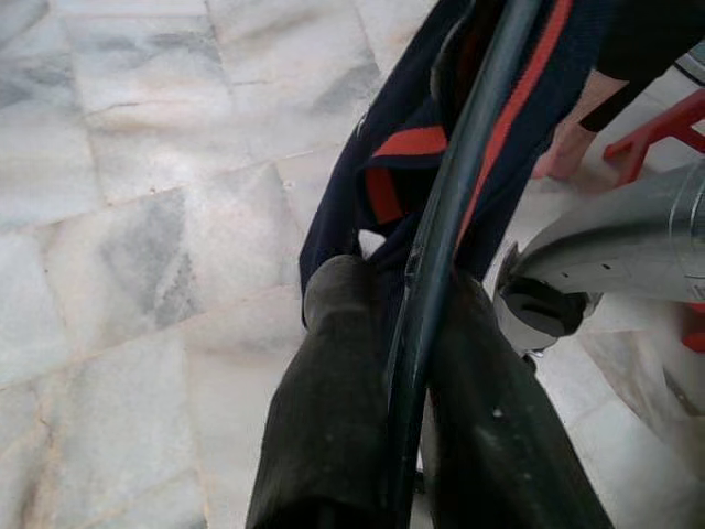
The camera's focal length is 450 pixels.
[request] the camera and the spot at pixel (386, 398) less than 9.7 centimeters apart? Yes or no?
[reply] yes
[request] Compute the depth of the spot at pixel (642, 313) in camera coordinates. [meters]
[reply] approximately 0.885 meters
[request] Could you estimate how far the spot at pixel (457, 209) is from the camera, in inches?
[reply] approximately 2.8 inches
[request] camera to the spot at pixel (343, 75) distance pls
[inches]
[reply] approximately 37.9 inches
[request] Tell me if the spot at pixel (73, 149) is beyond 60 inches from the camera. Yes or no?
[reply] no
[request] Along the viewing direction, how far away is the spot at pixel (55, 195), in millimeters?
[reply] approximately 802 millimeters
